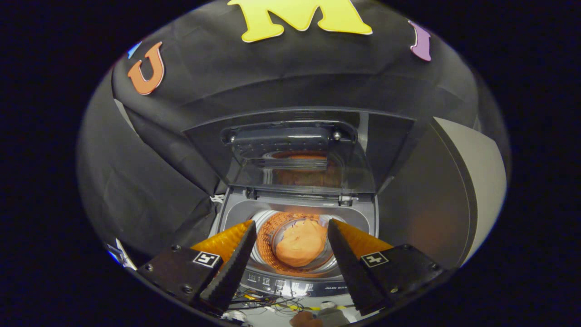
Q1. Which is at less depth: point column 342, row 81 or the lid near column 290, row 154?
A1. the lid near column 290, row 154

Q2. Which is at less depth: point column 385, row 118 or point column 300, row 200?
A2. point column 385, row 118

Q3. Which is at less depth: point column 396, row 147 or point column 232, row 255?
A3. point column 232, row 255

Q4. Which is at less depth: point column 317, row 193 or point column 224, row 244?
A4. point column 224, row 244

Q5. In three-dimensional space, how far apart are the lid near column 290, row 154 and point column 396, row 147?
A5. approx. 15.7 cm

